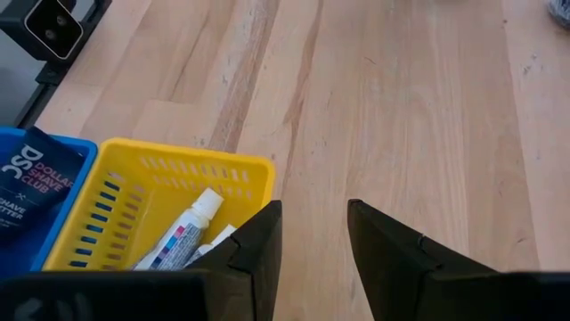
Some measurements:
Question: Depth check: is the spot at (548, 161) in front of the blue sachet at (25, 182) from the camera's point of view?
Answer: no

